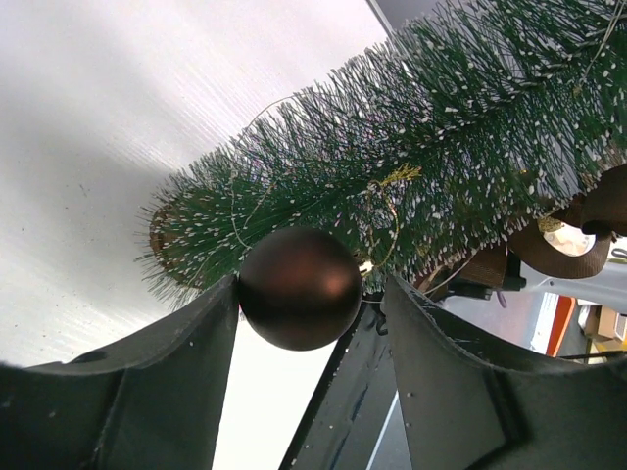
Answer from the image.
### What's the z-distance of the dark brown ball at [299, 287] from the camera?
The camera is 136 mm from the dark brown ball at [299, 287].

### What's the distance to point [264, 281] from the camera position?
Around 139 mm.

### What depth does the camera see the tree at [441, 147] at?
The depth is 165 mm.

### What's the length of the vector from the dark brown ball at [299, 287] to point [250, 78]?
Somewhere around 321 mm.

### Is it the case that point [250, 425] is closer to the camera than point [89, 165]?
No.

